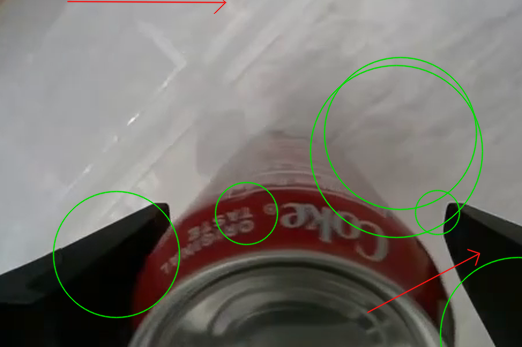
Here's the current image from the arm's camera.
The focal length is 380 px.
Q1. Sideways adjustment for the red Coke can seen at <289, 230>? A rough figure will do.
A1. 7 millimeters left

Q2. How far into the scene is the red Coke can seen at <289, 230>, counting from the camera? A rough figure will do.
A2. ~63 millimeters

